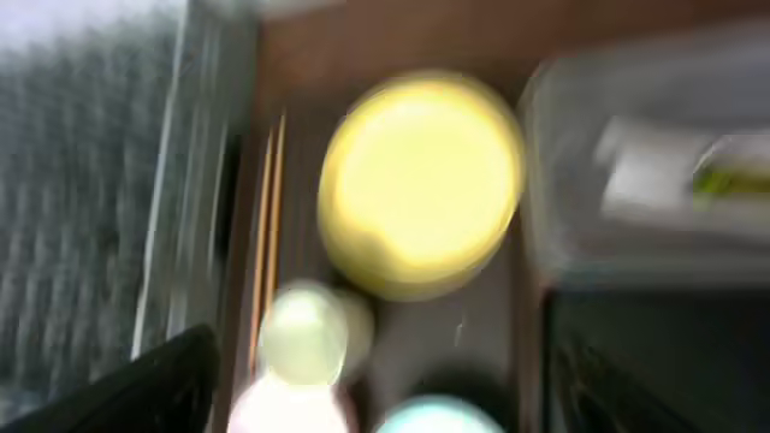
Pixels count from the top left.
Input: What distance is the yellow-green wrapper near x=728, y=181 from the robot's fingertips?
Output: Around 30.5 cm to the yellow-green wrapper near x=728, y=181.
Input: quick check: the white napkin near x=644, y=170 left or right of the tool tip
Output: Right, judging by the image.
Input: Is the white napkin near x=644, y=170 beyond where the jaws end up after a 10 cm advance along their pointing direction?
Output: Yes
